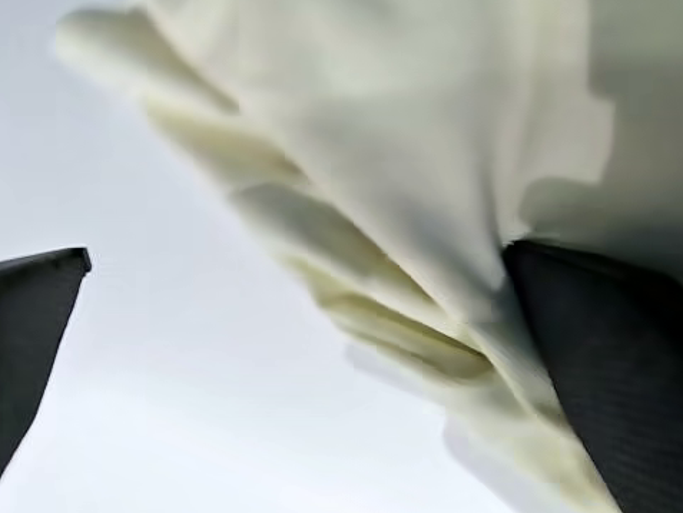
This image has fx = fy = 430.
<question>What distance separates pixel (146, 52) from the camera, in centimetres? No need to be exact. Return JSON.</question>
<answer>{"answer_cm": 12}</answer>
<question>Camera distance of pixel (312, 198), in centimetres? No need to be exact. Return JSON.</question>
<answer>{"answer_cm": 10}</answer>
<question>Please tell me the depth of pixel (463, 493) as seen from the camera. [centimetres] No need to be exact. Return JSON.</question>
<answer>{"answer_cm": 11}</answer>
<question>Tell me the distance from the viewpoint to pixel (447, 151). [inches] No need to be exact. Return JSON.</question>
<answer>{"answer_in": 3}</answer>
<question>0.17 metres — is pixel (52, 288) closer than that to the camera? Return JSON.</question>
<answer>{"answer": true}</answer>
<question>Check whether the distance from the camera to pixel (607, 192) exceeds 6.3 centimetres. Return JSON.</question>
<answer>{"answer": true}</answer>
